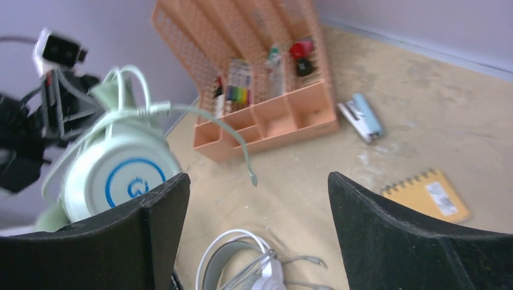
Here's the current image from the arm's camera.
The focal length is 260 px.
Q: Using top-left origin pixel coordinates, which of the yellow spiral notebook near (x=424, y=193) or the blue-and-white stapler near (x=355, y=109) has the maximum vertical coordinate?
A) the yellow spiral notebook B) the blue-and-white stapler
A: A)
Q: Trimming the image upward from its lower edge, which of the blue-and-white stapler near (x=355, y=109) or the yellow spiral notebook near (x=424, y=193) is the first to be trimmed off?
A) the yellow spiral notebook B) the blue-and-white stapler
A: A)
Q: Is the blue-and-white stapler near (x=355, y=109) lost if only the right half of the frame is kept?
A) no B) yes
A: A)
